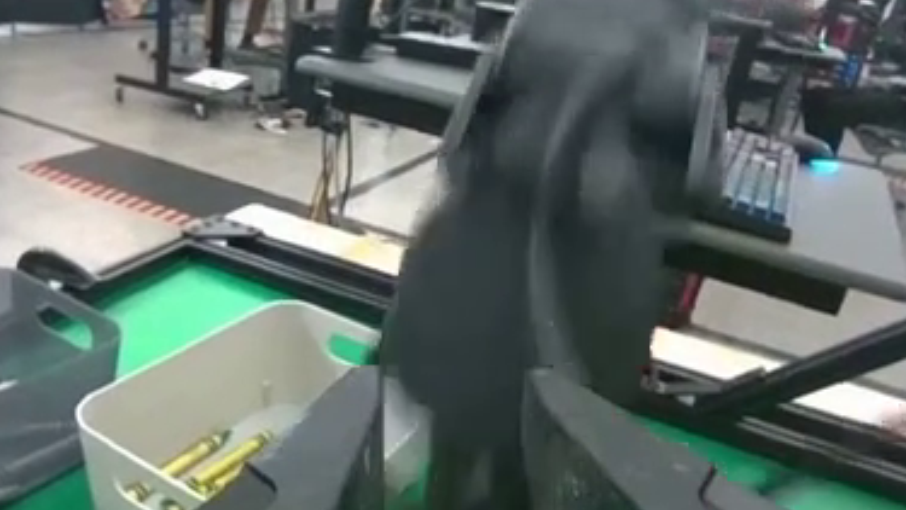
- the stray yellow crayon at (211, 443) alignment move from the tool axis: left 4.9 inches; down 8.8 inches
